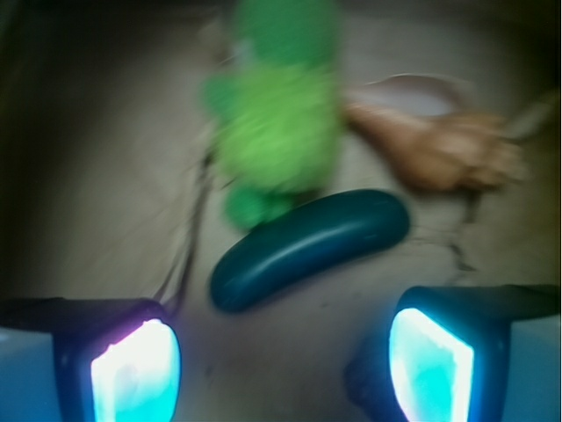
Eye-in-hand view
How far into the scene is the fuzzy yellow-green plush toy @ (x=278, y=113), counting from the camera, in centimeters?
8.0 centimeters.
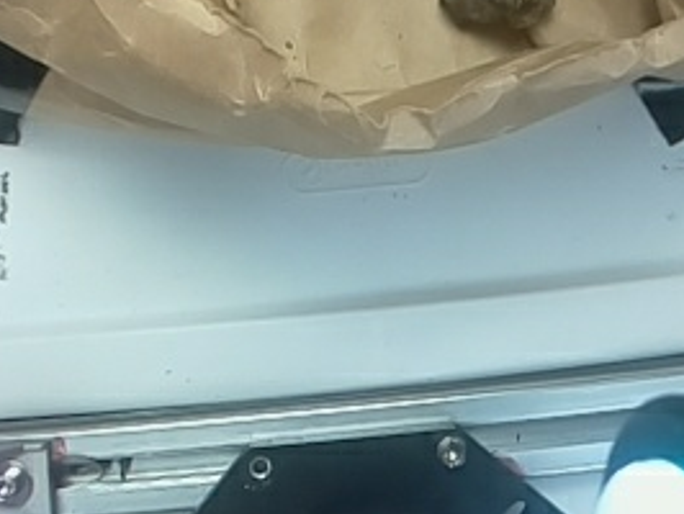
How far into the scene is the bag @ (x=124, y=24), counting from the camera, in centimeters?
15.5 centimeters.
